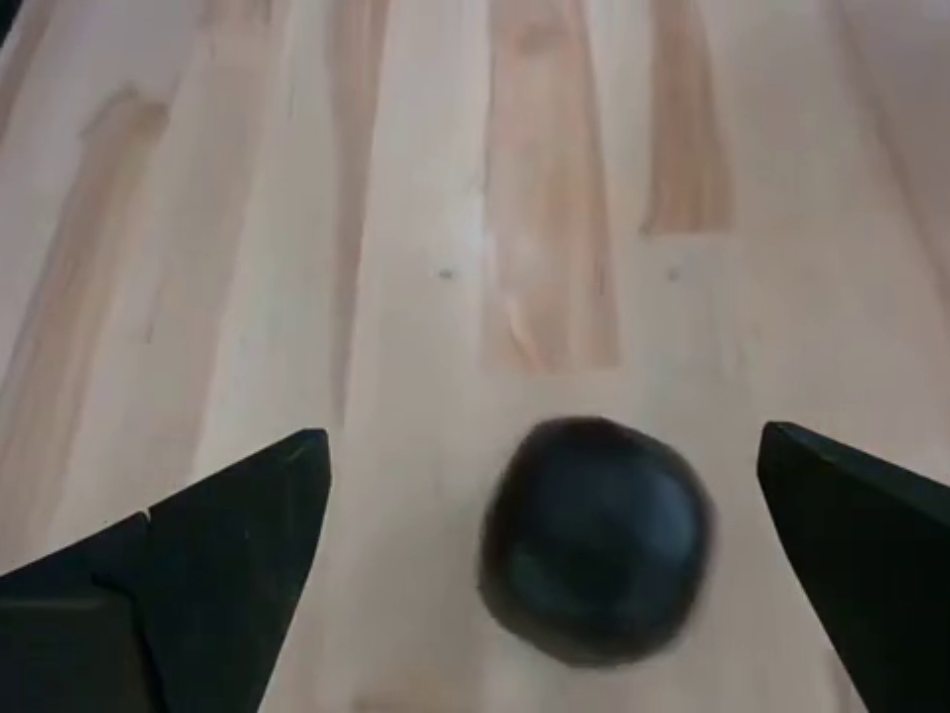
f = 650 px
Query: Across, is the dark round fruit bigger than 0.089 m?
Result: no
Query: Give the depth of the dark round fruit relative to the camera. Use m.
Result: roughly 0.137 m
